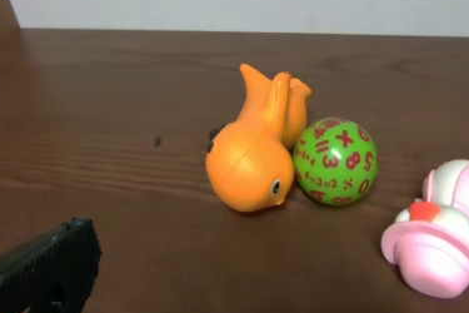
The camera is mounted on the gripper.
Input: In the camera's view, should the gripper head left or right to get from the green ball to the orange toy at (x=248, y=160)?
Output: left
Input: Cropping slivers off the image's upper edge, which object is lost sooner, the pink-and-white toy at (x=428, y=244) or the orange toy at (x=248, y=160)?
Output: the orange toy
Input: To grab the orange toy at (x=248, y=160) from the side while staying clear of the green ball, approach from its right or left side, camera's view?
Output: left
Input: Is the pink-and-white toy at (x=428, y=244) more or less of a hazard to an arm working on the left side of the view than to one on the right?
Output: less
